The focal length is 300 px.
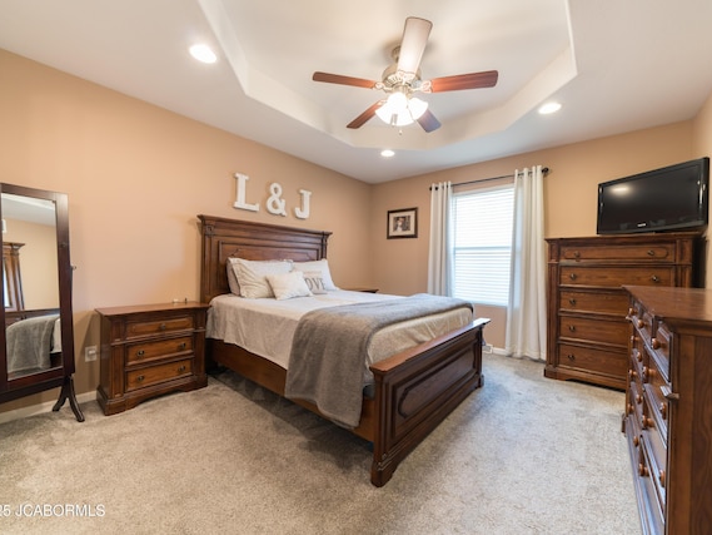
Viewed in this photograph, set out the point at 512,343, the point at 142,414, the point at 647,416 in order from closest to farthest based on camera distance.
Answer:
the point at 647,416 < the point at 142,414 < the point at 512,343

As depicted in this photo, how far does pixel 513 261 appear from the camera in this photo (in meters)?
3.61

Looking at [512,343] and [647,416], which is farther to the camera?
[512,343]

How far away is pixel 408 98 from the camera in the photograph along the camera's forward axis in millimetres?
2176

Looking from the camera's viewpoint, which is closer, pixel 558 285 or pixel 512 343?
pixel 558 285

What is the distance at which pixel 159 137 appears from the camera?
2.83 meters

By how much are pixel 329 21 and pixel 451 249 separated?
2945mm

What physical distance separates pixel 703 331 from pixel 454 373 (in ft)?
5.53

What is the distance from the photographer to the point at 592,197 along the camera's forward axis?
125 inches

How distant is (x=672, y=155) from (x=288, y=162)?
4007 millimetres

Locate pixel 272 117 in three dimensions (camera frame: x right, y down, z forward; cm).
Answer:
(-79, -142, 291)

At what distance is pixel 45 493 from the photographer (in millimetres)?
1516

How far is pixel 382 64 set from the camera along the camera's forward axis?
2461 millimetres

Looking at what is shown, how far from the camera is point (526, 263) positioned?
352 cm

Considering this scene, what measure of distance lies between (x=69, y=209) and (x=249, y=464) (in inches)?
91.1

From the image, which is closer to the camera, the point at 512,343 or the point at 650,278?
the point at 650,278

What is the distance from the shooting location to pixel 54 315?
216cm

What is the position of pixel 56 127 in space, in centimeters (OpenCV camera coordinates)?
(-221, -104, 233)

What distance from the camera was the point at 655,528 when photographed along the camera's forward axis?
1.05 meters

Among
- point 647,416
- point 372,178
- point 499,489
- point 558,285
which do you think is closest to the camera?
point 647,416

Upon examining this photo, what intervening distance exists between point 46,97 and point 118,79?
476 millimetres

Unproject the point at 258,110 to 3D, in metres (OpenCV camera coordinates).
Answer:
(-0.89, -1.43, 2.80)

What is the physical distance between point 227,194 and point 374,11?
2216mm
